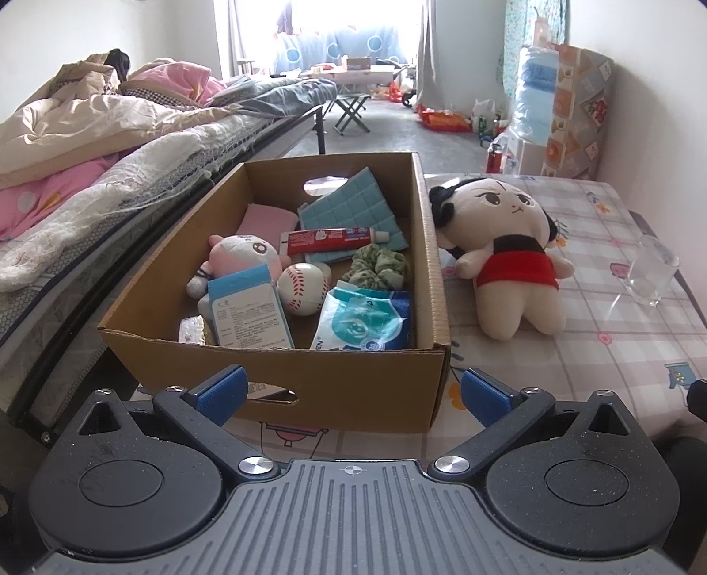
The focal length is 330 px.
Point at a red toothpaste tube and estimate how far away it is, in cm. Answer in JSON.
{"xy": [335, 238], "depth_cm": 43.3}
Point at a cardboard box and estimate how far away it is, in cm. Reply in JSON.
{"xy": [342, 390], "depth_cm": 21.6}
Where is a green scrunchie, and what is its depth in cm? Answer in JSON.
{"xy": [379, 268], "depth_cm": 37.7}
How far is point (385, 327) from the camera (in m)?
0.293
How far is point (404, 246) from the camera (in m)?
0.436
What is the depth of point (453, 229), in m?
0.352
